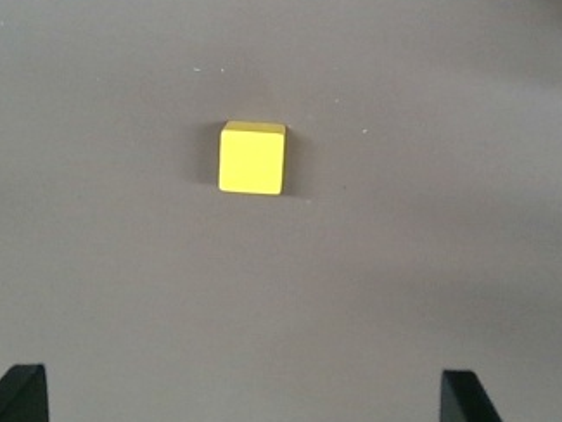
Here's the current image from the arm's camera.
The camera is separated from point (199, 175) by 58 cm.
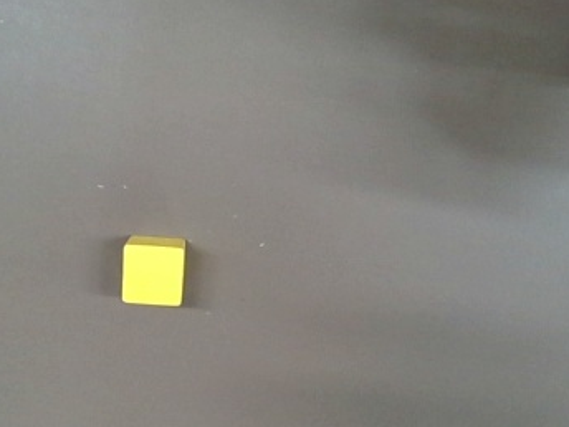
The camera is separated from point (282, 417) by 60 cm.
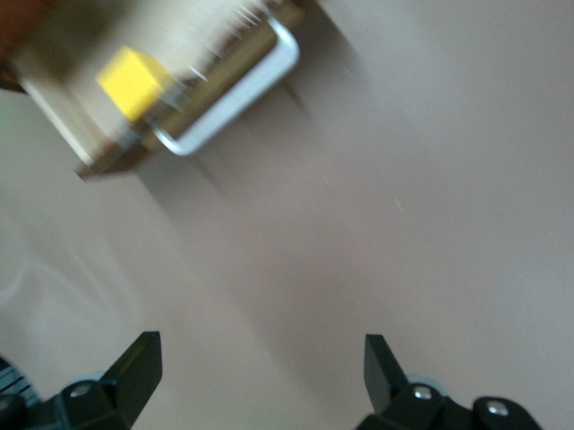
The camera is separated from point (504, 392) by 48 cm.
